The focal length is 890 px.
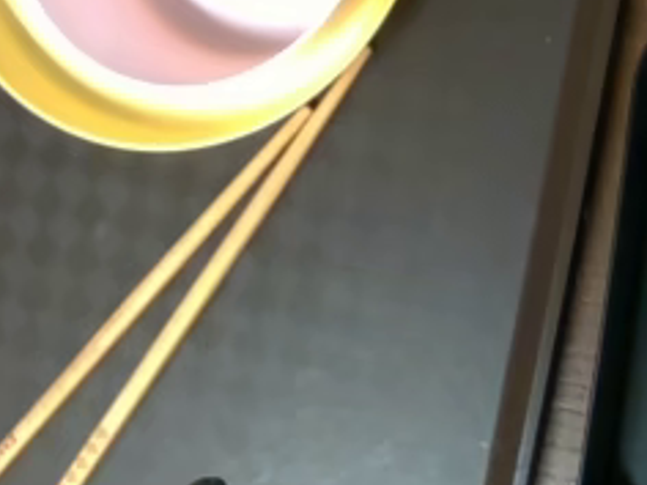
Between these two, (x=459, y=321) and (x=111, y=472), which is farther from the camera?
(x=111, y=472)

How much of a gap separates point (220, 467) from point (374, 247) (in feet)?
0.327

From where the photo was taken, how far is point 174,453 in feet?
1.113

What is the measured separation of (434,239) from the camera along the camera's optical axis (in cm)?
29.9

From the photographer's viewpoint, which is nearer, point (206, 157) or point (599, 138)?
point (599, 138)

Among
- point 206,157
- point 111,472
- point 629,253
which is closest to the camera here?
point 629,253

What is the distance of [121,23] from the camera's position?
32.2 cm

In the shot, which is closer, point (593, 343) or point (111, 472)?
point (593, 343)

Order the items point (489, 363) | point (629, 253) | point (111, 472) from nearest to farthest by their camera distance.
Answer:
point (629, 253), point (489, 363), point (111, 472)

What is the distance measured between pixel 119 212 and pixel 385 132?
0.346ft

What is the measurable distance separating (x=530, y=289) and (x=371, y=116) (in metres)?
0.080

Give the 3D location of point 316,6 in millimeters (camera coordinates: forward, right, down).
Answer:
(305, -1, -80)

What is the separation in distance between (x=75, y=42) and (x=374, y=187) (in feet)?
0.382

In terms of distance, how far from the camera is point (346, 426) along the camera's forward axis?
31.4 centimetres

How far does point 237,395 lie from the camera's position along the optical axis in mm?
329

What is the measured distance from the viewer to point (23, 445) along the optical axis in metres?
0.362

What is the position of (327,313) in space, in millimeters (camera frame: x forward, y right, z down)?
(314, 3, 25)

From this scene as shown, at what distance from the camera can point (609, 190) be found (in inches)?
10.85

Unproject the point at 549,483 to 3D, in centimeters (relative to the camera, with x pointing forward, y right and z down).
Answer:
(29.1, 7.6, 8.1)

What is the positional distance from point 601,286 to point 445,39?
0.097 meters

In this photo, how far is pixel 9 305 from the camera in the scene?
0.360 meters

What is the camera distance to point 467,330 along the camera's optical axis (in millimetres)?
297

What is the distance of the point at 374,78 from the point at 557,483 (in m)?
0.150
